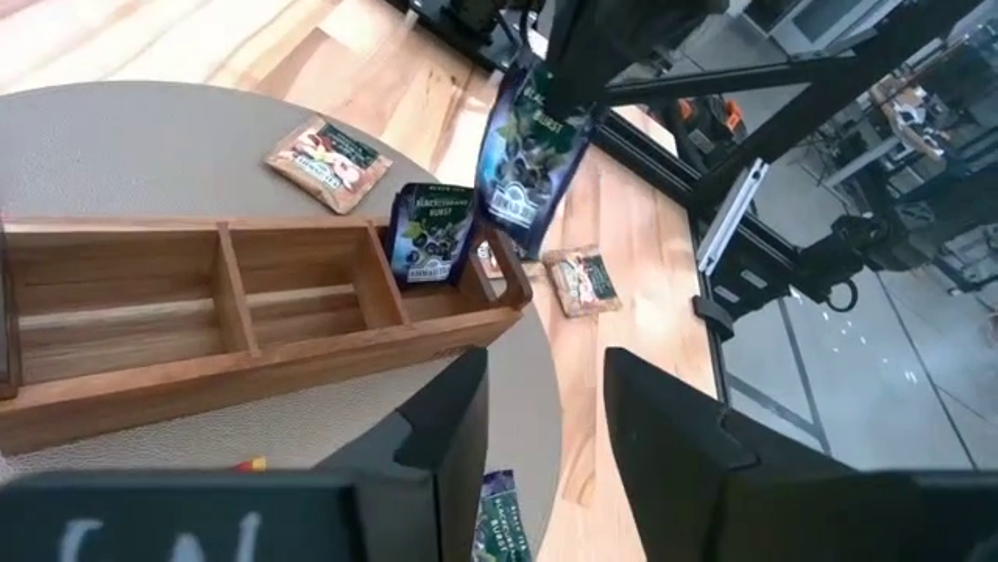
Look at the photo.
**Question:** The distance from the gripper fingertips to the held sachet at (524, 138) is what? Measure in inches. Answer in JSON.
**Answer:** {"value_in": 5.1}

